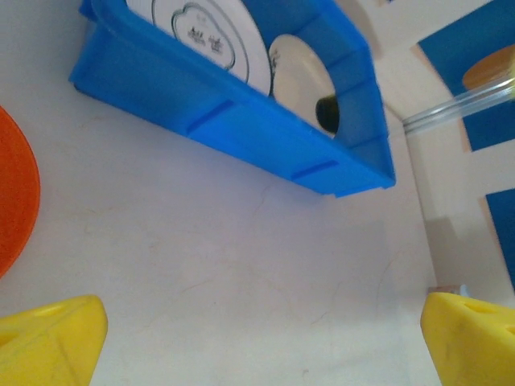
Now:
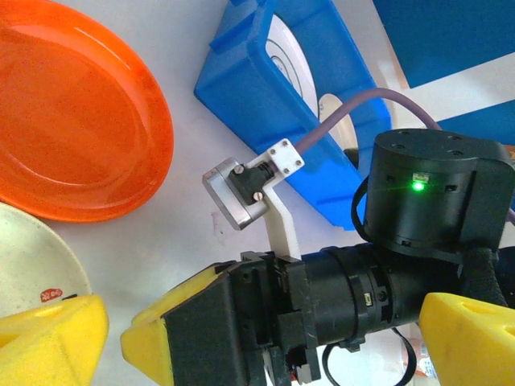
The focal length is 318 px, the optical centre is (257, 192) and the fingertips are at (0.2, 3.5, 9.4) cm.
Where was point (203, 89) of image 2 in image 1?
[81, 79]
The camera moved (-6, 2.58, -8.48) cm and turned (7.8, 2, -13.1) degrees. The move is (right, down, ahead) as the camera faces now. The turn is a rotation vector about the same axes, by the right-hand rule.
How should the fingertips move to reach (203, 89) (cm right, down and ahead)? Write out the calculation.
In image 1: (81, 79)
Lens distortion: small
Without the rotation = (81, 79) rotated by (-7.8, -2, 13.1) degrees = (100, 87)
Shift in x = 100 − 203 = -103 px
Pixels from centre = 100 − 257 = -157 px
Depth = (focal length × move right − pixels from centre × move ahead) ÷ shift = (318 × (-6) − (-157) × (-8.48)) ÷ (-103) = (-1908 − 1331.36) ÷ (-103) = -3239.36 ÷ (-103) = 31.5 cm
Right of the camera ≈ -5.5 cm
Down from the camera ≈ -10.3 cm
From the fingertips = (right, down, depth) − fingertips = (-5.5, -10.3, 31.5) − (0.2, 3.5, 9.4) = (-5.7, -13.8, 22.1) cm
Between the fingers? no
